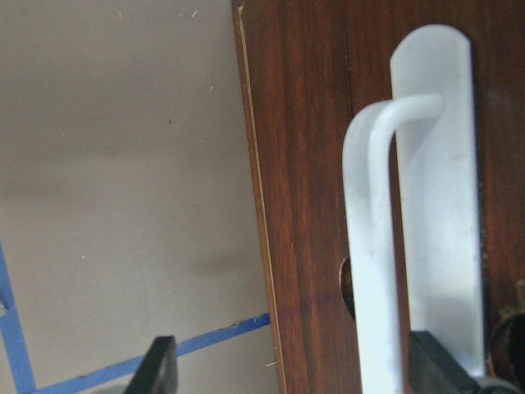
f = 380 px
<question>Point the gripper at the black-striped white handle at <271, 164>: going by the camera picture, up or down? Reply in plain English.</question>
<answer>I'd need a view that shows the black-striped white handle, and this one doesn't.</answer>
<question>Please find the distance between the white bar handle at <369, 247> and the gripper's fingertips. Reply in plain English.</question>
<answer>Around 6.7 centimetres, I'd say.</answer>
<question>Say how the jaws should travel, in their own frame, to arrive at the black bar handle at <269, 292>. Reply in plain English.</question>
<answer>I don't see the black bar handle anywhere in the frame.</answer>
